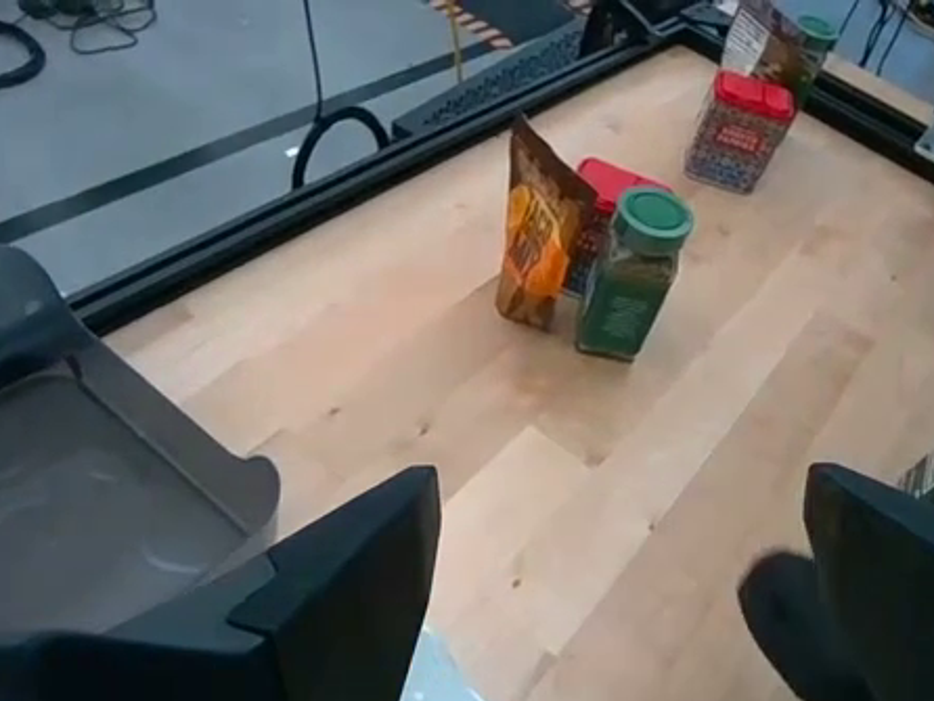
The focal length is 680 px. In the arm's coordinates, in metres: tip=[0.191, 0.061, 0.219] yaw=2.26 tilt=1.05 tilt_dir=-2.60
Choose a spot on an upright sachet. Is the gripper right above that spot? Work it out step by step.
Upright sachet: pixel (541, 227)
Where the gripper would land: below the picture
Gap right in the picture ≈ 0.020 m
Gap up in the picture ≈ 0.268 m
Picture right, in the arm's axes = (cos(yaw), sin(yaw)) = (cos(2.26), sin(2.26)) = (-0.636, 0.772)
Picture up, in the arm's axes = (-sin(yaw), cos(yaw)) = (-0.772, -0.636)
Move = gap right · picture right + gap up · picture up = 0.020 · (-0.636, 0.772) + 0.268 · (-0.772, -0.636) = (-0.220, -0.155) m
Target = tip + move = (0.191, 0.061) + (-0.220, -0.155) = (-0.029, -0.094) m
Distance to move = √((-0.220)² + (-0.155)²) = 0.269 m
Lined up (within 0.02 m)? 0.269 ≥ 0.02, so no
